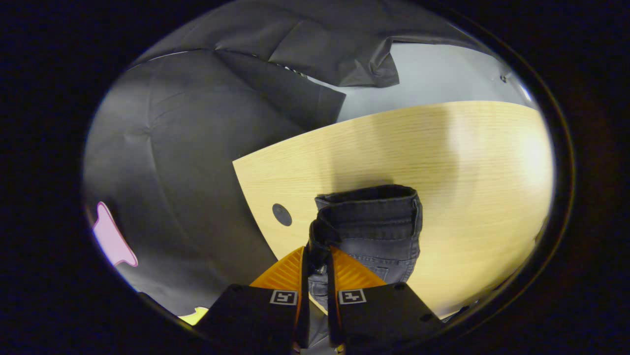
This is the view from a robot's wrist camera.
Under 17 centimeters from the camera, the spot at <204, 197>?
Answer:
No
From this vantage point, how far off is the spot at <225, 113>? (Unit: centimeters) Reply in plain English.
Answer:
The range from the camera to the spot at <225, 113> is 33 centimeters.
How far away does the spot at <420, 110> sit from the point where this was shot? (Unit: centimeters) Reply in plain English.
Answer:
The camera sees the spot at <420, 110> at a depth of 11 centimeters.
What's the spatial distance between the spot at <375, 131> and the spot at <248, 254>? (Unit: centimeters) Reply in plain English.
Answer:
The distance of the spot at <375, 131> from the spot at <248, 254> is about 42 centimeters.
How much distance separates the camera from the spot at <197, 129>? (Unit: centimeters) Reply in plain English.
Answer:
The estimated depth of the spot at <197, 129> from the camera is 28 centimeters.
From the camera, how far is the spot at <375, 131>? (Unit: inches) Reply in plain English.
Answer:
In camera coordinates, the spot at <375, 131> has a depth of 6 inches.
